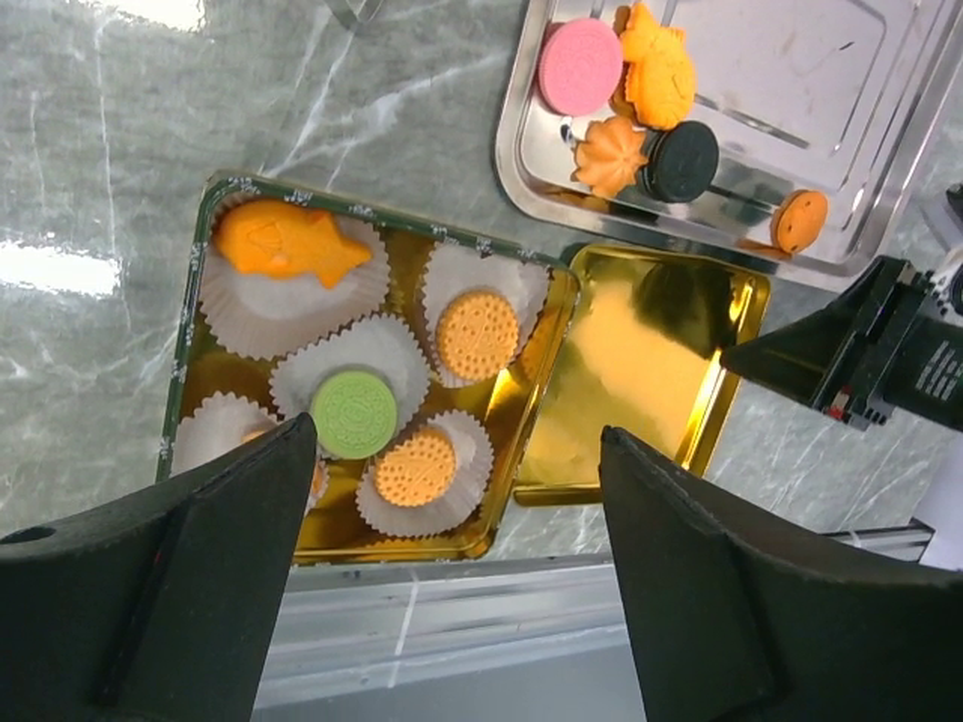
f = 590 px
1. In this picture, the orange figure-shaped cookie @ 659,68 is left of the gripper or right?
right
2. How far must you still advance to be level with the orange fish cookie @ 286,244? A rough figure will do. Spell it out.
eleven centimetres
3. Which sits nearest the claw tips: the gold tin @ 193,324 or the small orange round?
the gold tin
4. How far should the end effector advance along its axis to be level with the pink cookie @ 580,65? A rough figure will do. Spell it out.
twenty-two centimetres
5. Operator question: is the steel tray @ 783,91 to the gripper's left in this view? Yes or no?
no
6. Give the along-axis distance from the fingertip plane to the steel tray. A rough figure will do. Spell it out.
twenty-eight centimetres
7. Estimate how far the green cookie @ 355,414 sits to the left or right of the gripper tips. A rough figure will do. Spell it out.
left by six centimetres
